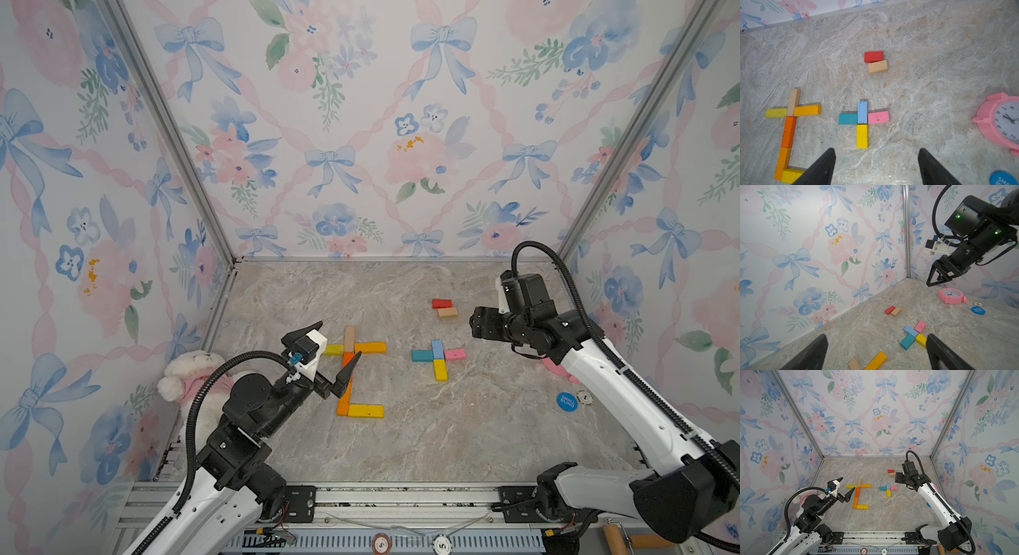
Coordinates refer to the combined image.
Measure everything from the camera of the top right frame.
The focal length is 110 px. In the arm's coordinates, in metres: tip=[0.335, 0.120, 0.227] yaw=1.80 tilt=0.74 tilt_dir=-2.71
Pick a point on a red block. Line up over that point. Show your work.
Red block: at (873, 56)
Spot straight below the gripper: (892, 133)
Gap right in the image ≈ -0.051 m
Gap up in the image ≈ 0.220 m
Image right, in the arm's axes = (cos(yaw), sin(yaw)) = (cos(1.80), sin(1.80)) = (-0.227, 0.974)
Image up, in the arm's axes = (-sin(yaw), cos(yaw)) = (-0.974, -0.227)
Move = gap right × image right + gap up × image up = -0.051 × (-0.227, 0.974) + 0.220 × (-0.974, -0.227) = (-0.203, -0.100) m
Goal = tip + move = (0.335, 0.120) + (-0.203, -0.100) = (0.132, 0.020) m
Length of the move = √((-0.203)² + (-0.100)²) = 0.226 m
Lined up before moving (within 0.02 m)? 0.226 ≥ 0.02, so no
